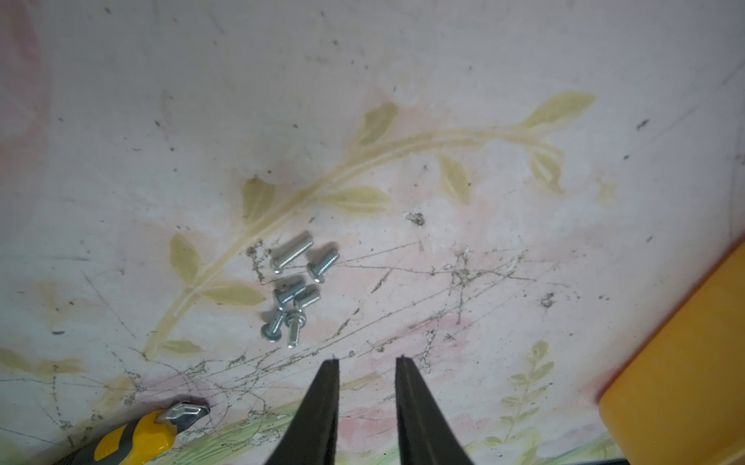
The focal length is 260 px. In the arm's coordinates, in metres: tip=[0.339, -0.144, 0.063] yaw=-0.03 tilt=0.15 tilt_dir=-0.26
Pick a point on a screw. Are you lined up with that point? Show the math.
Screw: at (280, 262)
Where the gripper would land: (354, 281)
Error right in the picture ≈ -0.035 m
Error up in the picture ≈ 0.017 m
Picture right, in the arm's axes = (cos(yaw), sin(yaw)) = (cos(-0.03), sin(-0.03)) = (1.000, -0.030)
Picture up, in the arm's axes = (-sin(yaw), cos(yaw)) = (0.030, 1.000)
Move = error right · picture right + error up · picture up = -0.035 · (1.000, -0.030) + 0.017 · (0.030, 1.000) = (-0.034, 0.018) m
Goal = tip + move = (0.339, -0.144) + (-0.034, 0.018) = (0.305, -0.126) m
Distance to move = √((-0.034)² + 0.018²) = 0.038 m
Lined up (within 0.02 m)? 0.038 ≥ 0.02, so no
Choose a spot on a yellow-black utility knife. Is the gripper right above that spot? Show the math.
Yellow-black utility knife: at (136, 443)
Where the gripper would land: (354, 281)
Error right in the picture ≈ -0.137 m
Error up in the picture ≈ -0.094 m
Picture right, in the arm's axes = (cos(yaw), sin(yaw)) = (cos(-0.03), sin(-0.03)) = (1.000, -0.030)
Picture up, in the arm's axes = (-sin(yaw), cos(yaw)) = (0.030, 1.000)
Move = error right · picture right + error up · picture up = -0.137 · (1.000, -0.030) + (-0.094) · (0.030, 1.000) = (-0.140, -0.090) m
Goal = tip + move = (0.339, -0.144) + (-0.140, -0.090) = (0.199, -0.234) m
Distance to move = √((-0.140)² + (-0.090)²) = 0.166 m
Lined up (within 0.02 m)? 0.166 ≥ 0.02, so no
